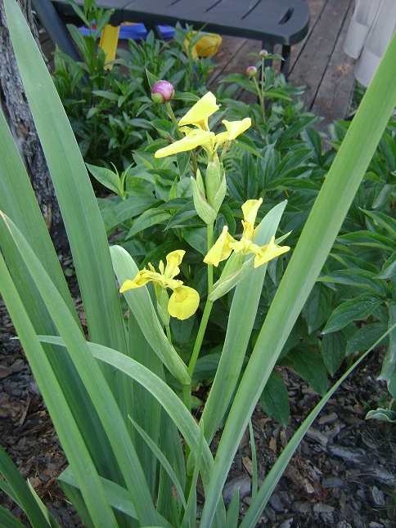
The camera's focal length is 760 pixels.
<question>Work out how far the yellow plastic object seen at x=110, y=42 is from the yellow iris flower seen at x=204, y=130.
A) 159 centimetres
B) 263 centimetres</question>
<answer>A)</answer>
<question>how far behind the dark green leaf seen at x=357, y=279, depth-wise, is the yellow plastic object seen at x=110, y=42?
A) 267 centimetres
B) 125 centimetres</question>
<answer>B)</answer>
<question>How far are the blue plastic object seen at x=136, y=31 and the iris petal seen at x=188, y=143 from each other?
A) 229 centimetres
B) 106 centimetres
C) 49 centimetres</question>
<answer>A)</answer>
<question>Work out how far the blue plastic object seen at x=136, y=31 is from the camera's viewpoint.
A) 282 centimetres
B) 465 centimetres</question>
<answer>A)</answer>
